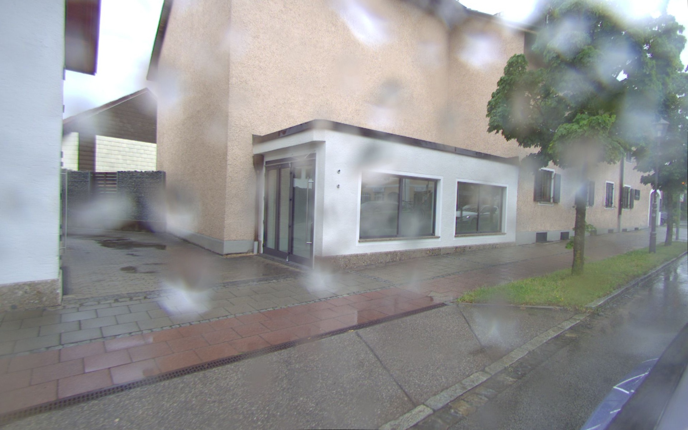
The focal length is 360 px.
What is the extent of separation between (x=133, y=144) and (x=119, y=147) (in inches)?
48.4

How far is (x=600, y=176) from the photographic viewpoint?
17.6m

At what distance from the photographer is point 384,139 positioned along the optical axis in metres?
8.44

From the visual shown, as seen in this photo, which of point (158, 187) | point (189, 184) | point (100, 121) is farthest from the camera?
point (100, 121)

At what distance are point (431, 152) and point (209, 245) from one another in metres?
6.81

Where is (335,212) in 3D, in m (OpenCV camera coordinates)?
(-0.07, 0.03, 7.64)

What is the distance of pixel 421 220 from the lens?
1392cm

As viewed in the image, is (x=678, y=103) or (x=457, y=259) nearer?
(x=457, y=259)

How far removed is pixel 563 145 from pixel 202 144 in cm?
961

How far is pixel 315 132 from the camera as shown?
7.40 metres

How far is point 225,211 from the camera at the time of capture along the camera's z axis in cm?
954

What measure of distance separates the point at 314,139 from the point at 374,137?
1.55 metres

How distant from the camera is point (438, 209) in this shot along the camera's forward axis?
9.99 meters

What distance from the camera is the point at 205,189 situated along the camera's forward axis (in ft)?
35.5

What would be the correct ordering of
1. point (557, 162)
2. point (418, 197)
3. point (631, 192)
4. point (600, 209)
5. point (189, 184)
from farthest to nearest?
1. point (631, 192)
2. point (600, 209)
3. point (418, 197)
4. point (189, 184)
5. point (557, 162)

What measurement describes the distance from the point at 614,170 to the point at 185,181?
69.0ft

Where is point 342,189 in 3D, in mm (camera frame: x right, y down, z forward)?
(56, -454, 7742)

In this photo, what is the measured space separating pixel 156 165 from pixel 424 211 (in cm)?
1223

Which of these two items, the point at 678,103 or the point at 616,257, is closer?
the point at 616,257

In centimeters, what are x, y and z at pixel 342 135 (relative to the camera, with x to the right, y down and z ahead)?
(7, -156, 768)

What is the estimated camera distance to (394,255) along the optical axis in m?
8.75

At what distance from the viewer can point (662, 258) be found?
9516 millimetres

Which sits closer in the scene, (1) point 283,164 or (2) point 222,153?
(1) point 283,164
